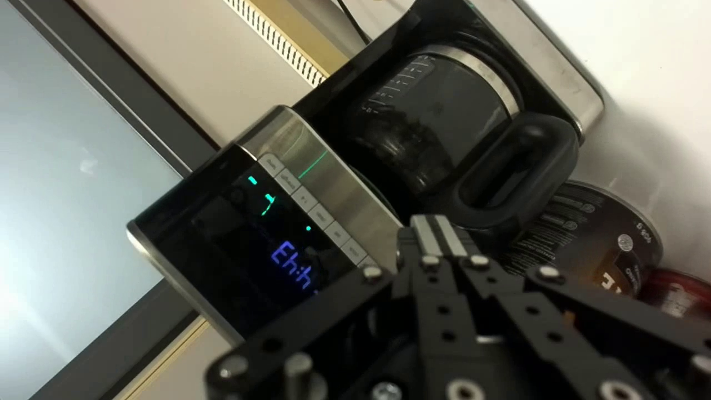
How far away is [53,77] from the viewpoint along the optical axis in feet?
2.232

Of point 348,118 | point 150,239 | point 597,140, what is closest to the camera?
point 150,239

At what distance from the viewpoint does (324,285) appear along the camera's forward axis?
0.272 metres

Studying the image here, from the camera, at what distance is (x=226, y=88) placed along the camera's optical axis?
66.9cm

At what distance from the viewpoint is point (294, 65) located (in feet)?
2.311

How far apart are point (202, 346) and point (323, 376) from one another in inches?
20.10

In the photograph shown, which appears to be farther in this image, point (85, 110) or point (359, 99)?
point (85, 110)

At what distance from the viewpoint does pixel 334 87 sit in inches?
14.52

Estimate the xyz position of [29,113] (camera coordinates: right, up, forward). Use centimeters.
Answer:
(-53.3, 14.4, 66.4)

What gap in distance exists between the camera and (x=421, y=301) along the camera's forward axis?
0.103 metres

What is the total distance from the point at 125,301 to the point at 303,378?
65.2cm

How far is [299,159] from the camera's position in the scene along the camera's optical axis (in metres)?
0.284

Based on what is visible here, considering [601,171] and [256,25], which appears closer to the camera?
[601,171]

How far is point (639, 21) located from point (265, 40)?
0.559m

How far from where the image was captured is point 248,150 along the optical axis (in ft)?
0.915

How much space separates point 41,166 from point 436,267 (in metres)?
0.746

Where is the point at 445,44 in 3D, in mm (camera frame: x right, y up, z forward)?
(83, 149, 388)

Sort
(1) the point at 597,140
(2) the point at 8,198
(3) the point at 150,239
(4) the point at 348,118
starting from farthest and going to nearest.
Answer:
(2) the point at 8,198 > (1) the point at 597,140 > (4) the point at 348,118 > (3) the point at 150,239

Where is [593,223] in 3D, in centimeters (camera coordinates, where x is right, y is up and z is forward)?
(24.8, -2.3, 42.9)

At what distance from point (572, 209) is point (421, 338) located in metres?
0.418

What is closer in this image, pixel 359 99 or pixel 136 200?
pixel 359 99

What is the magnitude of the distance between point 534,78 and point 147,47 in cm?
59.0

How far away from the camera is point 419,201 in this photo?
0.327 metres
